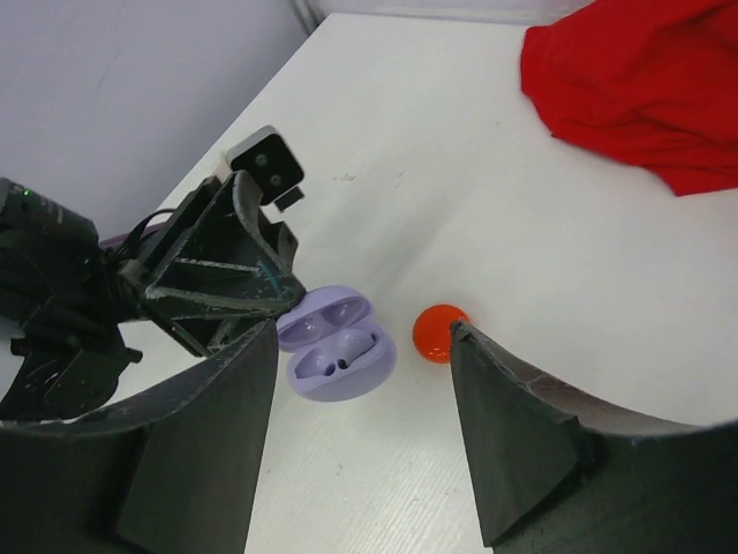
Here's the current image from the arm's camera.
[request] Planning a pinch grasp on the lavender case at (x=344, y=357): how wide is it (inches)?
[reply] 1.6 inches
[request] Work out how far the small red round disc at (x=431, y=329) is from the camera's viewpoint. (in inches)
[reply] 14.2 inches
